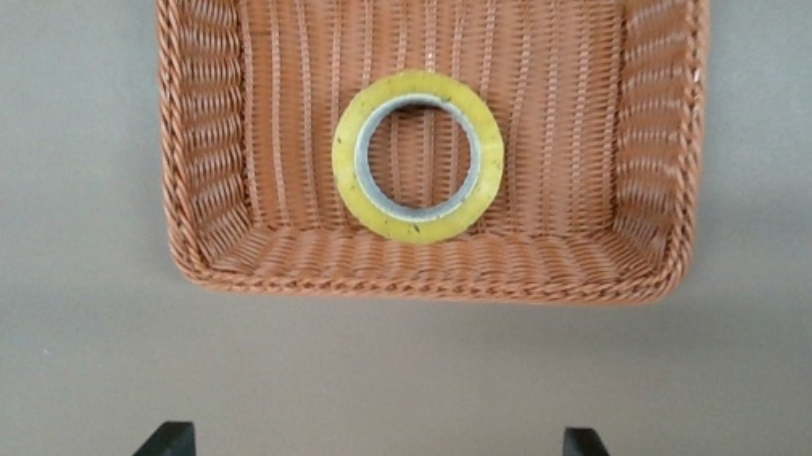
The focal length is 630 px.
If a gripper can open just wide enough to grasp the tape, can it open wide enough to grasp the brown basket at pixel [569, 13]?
no
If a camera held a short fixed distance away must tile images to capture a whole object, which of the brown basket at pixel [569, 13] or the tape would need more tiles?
the brown basket
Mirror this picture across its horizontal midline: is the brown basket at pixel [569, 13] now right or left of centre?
right
